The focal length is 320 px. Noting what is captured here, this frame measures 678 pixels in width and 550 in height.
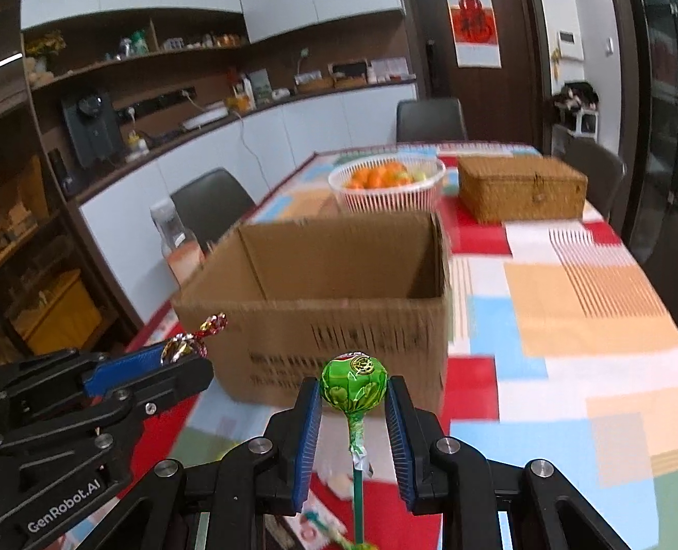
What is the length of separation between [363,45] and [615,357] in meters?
2.31

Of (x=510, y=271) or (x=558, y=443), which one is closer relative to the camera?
(x=558, y=443)

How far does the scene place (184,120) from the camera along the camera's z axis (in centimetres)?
163.9

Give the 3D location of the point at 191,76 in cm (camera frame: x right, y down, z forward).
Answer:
(-97.3, -131.9, 163.0)

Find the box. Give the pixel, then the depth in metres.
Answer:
[338,327], 0.217 metres

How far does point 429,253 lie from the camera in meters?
0.33

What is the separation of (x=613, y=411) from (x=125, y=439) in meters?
0.39

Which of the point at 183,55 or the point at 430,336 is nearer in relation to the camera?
the point at 430,336

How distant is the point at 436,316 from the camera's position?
7.62 inches

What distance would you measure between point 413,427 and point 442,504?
2.6 centimetres

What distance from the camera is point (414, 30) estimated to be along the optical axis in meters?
1.67

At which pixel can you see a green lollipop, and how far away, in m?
(354, 387), 0.109 m

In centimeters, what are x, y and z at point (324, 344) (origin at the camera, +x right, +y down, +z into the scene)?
(-1.1, 5.1, 23.1)

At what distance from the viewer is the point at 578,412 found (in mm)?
231

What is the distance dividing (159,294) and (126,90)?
1153mm

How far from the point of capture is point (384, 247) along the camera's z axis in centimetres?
33.8

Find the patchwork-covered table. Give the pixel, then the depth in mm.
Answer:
(580, 337), 302 mm

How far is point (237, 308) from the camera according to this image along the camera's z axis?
0.758ft

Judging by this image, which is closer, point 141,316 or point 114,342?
point 141,316

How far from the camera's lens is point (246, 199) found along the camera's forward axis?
1103 millimetres
